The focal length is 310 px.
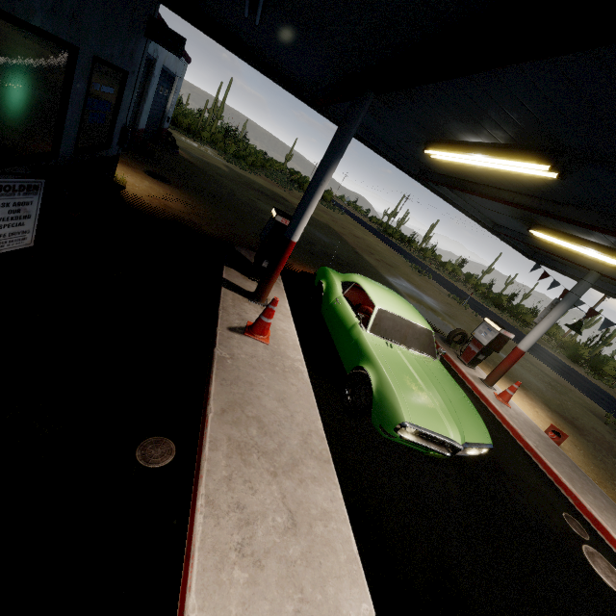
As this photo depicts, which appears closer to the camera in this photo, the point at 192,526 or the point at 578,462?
the point at 192,526

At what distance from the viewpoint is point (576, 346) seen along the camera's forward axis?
94.6 ft

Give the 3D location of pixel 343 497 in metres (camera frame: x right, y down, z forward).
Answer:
(0.39, 2.11, 3.43)

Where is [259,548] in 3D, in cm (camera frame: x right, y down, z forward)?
(-38, 187, 239)

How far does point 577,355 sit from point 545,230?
27.2 meters

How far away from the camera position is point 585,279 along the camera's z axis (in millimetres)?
7637

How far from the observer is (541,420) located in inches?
364

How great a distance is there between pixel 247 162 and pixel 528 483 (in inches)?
1472

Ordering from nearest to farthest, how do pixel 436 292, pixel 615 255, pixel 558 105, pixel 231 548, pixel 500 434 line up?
pixel 231 548, pixel 558 105, pixel 615 255, pixel 500 434, pixel 436 292

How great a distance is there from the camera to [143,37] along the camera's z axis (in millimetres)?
6332

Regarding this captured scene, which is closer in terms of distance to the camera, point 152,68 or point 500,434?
point 500,434

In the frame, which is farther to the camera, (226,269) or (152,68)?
(152,68)

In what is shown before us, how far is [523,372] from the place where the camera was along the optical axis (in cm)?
1334

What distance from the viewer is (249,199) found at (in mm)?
16578

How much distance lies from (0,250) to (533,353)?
23.5 m

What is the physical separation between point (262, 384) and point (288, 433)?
2.47ft

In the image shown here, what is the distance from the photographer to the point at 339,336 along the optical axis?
5.65 metres

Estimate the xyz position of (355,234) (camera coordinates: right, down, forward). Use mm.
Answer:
(4624, -7146, 29891)

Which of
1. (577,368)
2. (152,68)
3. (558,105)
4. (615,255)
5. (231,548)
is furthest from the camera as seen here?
(577,368)

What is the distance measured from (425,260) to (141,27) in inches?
1792

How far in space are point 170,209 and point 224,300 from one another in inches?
185

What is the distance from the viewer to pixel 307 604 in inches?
88.2

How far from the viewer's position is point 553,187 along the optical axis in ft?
15.4
